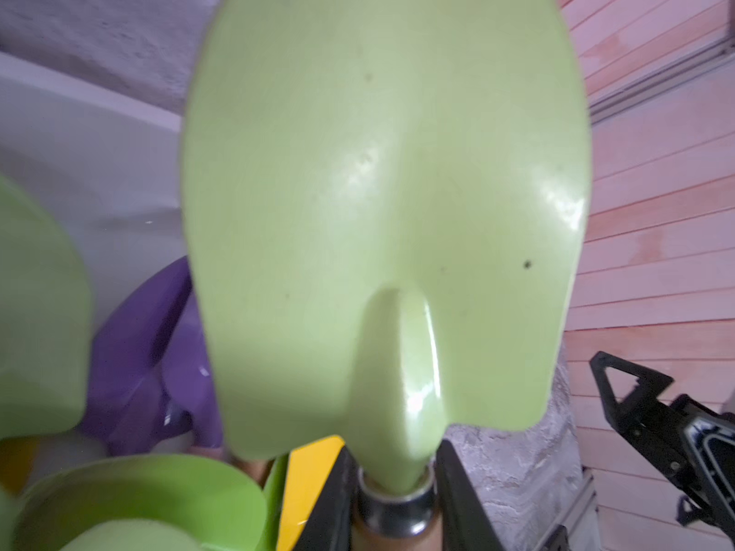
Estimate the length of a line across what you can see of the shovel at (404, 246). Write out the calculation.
Actual size ≈ 6.4 cm
Endpoints: (188, 246), (580, 246)
Size in the image = 580 - 188 = 392 px
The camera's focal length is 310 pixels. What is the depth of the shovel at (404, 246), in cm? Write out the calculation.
Depth = focal length * actual size / size in the image = 310 * 6.4 / 392 = 5.1 cm
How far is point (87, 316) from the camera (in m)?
0.12
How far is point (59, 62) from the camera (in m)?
0.15
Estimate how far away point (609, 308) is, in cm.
67.8
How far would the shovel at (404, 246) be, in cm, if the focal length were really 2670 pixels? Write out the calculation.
Depth = focal length * actual size / size in the image = 2670 * 6.4 / 392 = 43.6 cm
